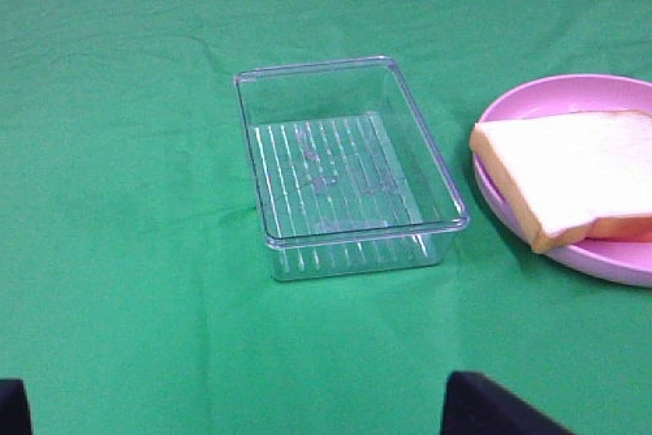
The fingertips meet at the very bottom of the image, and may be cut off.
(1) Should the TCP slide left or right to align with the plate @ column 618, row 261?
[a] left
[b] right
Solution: [b]
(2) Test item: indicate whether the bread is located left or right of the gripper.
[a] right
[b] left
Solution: [a]
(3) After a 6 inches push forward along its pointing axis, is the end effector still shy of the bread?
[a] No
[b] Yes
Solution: [b]
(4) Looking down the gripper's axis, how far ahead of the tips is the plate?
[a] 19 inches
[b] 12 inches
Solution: [b]
